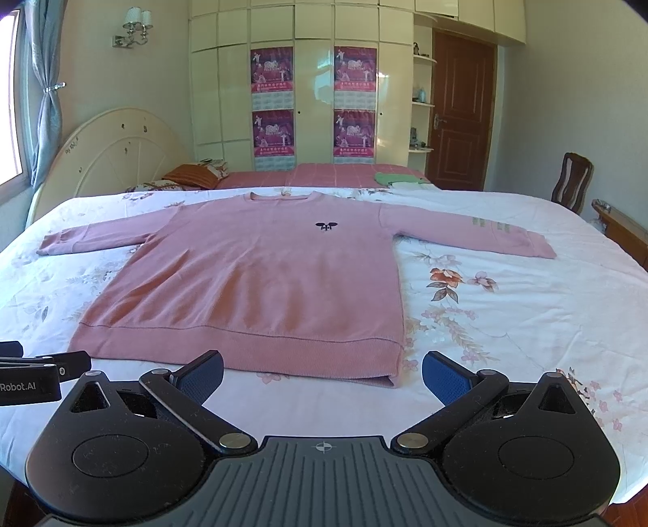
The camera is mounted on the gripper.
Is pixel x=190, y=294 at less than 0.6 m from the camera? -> yes
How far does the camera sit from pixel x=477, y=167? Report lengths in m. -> 3.08 m
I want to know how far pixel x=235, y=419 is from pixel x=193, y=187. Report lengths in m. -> 1.87 m
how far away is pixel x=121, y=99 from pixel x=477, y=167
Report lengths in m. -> 3.54 m
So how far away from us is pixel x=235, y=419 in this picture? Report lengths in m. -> 0.24 m
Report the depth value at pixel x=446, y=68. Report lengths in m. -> 2.46 m
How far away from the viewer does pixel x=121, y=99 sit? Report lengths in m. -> 1.28 m
